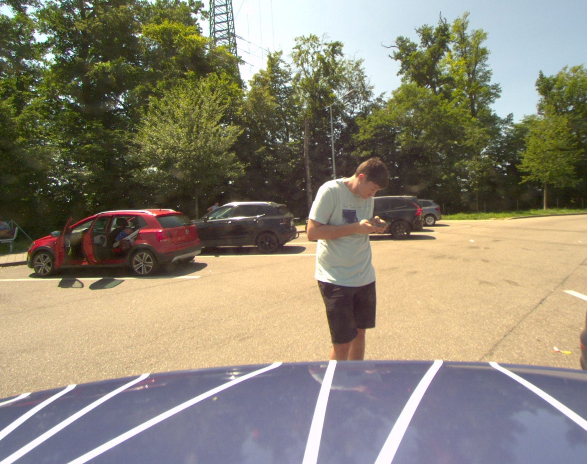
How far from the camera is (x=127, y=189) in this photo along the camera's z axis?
21613 mm

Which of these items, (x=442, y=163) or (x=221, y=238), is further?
(x=442, y=163)

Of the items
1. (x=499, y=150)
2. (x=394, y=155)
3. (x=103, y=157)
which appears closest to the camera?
(x=103, y=157)

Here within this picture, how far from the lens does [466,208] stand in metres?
31.1

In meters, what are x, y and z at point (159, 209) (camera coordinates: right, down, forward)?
(-8.47, -1.57, 21.63)

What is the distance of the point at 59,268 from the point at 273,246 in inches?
195

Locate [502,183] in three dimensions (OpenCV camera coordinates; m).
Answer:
(23.71, -5.36, 32.12)

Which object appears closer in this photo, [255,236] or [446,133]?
[255,236]

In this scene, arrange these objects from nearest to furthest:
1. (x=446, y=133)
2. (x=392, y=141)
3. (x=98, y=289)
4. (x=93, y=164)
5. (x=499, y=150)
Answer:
1. (x=98, y=289)
2. (x=93, y=164)
3. (x=446, y=133)
4. (x=392, y=141)
5. (x=499, y=150)

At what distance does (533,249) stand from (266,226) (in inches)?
324

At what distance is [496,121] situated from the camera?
30.8m

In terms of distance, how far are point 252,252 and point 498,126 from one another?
38.1 m

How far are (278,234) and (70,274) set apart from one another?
497 cm

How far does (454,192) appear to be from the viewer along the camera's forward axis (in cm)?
2976

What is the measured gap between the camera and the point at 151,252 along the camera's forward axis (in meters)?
7.31

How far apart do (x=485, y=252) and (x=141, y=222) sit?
915cm

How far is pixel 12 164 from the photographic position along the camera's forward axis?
13.5 metres

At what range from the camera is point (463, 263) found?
24.2ft

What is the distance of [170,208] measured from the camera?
73.9 ft

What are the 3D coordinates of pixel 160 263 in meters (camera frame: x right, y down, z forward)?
(-2.80, 0.64, 7.30)

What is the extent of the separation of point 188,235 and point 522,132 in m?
37.9

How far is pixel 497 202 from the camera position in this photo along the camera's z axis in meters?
32.6

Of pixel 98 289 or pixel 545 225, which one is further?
pixel 545 225
